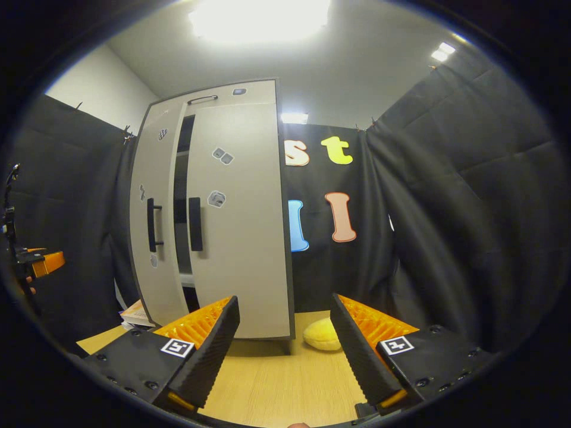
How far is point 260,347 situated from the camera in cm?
54.4

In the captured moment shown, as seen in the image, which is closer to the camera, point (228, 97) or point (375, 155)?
point (228, 97)

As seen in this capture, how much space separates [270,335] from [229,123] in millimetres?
738

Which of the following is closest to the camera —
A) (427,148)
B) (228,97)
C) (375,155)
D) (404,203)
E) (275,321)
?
(275,321)

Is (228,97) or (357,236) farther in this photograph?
(357,236)

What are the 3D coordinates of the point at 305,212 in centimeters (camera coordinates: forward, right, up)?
(102.0, 10.8, 0.9)

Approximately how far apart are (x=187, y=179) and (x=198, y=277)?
0.314 metres

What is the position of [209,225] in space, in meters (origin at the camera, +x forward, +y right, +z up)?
(0.467, -0.199, -0.034)

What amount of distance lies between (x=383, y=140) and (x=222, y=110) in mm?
1071

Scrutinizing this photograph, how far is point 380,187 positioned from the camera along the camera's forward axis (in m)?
1.136

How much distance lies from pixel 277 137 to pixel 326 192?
2.111ft

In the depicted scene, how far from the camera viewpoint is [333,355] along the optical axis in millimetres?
465

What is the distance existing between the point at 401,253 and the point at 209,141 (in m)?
1.137

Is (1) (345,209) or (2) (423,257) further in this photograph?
(1) (345,209)

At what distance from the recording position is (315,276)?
0.973 meters

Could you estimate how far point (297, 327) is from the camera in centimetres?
73.6

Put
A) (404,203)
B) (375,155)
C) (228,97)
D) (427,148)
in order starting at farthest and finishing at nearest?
(375,155) > (404,203) > (427,148) > (228,97)

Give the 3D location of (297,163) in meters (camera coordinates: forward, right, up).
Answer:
(1.112, 0.071, 0.352)

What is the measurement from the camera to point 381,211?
3.565 ft

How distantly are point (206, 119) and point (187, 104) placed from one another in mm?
167

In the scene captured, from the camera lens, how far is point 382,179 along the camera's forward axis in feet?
3.679

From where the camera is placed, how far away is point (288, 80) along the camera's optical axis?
1.771m

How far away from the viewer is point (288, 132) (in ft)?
3.962
